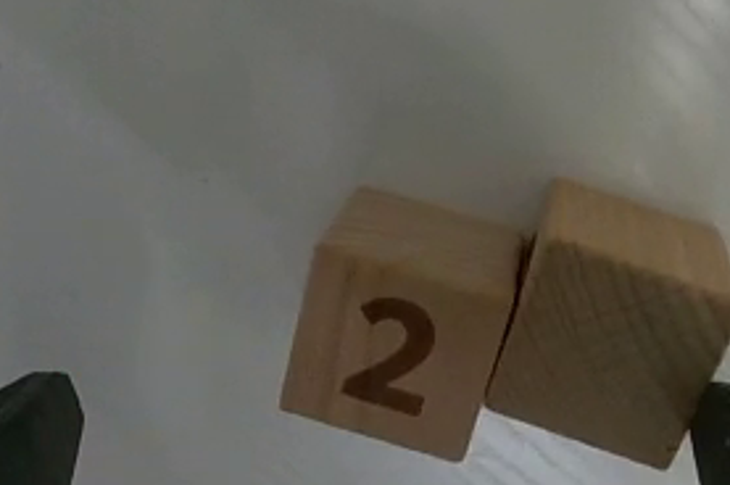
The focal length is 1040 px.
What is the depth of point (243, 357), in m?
0.194
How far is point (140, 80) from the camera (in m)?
0.177
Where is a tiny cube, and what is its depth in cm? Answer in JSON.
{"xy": [415, 280], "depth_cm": 15.3}
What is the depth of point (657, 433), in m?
0.154
